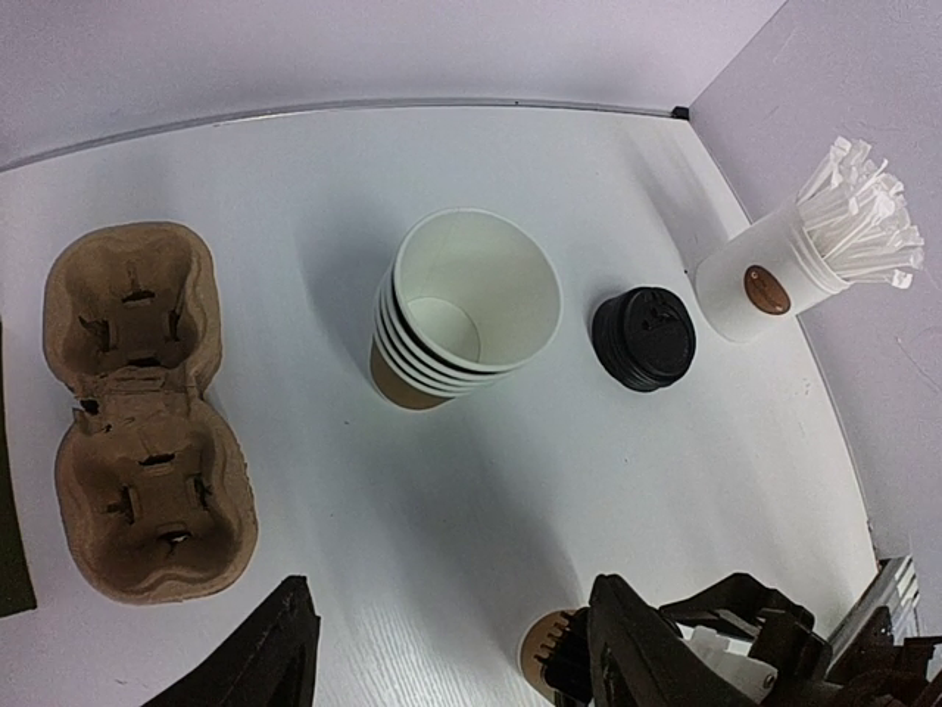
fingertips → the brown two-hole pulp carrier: 8.2 in
